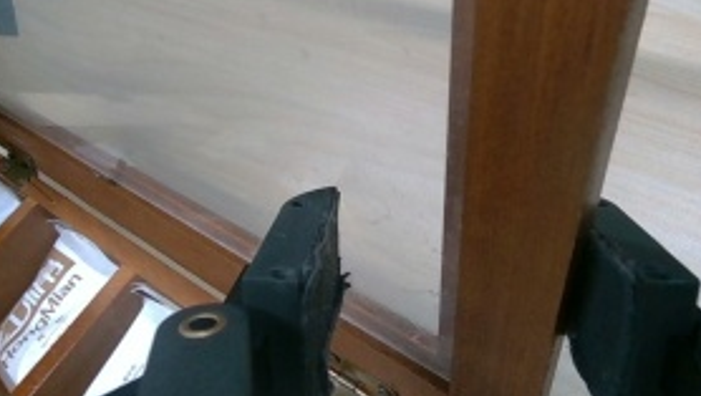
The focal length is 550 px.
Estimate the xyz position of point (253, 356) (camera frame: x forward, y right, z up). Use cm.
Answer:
(7.3, -1.3, -2.1)

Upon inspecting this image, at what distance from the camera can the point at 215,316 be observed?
0.229 feet

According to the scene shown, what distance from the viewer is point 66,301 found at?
0.202 meters

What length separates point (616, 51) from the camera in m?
0.055

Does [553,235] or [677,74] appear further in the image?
[677,74]

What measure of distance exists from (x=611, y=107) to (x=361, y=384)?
3.27 inches

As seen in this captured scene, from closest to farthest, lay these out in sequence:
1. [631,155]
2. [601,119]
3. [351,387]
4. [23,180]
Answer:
1. [601,119]
2. [351,387]
3. [631,155]
4. [23,180]

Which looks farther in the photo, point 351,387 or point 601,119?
point 351,387

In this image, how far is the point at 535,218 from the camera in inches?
2.74

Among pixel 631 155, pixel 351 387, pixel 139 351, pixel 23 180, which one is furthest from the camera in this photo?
pixel 23 180

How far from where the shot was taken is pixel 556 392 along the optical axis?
0.546 ft

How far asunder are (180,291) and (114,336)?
2.9 cm

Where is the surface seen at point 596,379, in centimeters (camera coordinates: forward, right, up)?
(7.7, 3.6, -2.7)

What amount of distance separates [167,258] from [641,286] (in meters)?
0.149

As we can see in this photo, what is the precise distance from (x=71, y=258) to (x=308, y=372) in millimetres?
165

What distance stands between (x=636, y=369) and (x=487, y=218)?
2.8 centimetres

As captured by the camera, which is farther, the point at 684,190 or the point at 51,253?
the point at 51,253

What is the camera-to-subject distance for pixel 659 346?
6.9 centimetres

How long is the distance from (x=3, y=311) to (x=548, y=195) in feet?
0.705

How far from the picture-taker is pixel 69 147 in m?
0.210

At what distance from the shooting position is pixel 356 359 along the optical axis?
0.119 meters

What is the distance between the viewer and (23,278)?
215 millimetres

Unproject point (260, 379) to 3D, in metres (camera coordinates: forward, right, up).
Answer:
(0.075, -0.012, -0.024)
